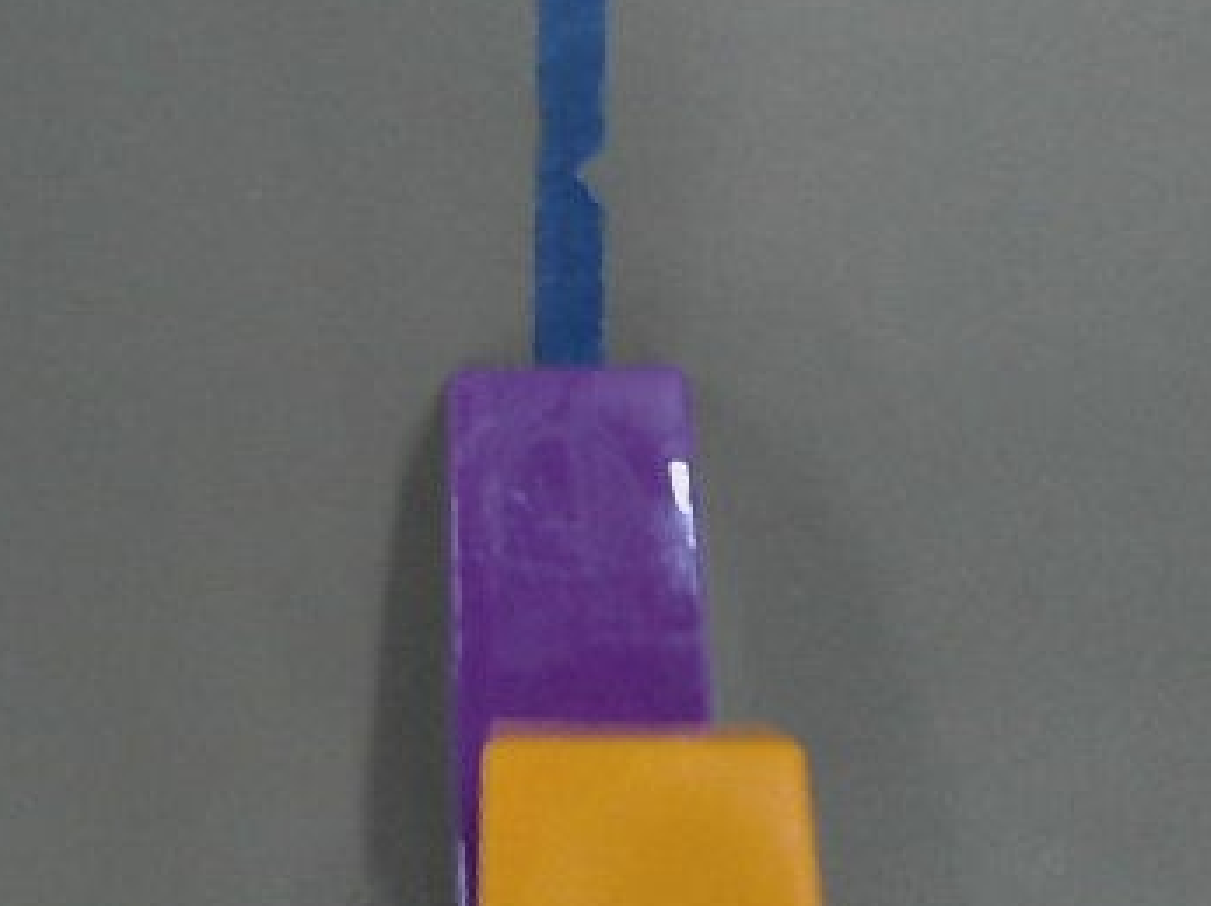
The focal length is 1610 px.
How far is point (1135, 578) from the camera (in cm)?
22.6
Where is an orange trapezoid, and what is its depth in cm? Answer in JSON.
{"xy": [652, 900], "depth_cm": 14.7}
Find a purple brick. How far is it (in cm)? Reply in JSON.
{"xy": [582, 526], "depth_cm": 20.2}
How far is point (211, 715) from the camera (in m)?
0.22
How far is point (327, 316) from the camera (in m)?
0.23
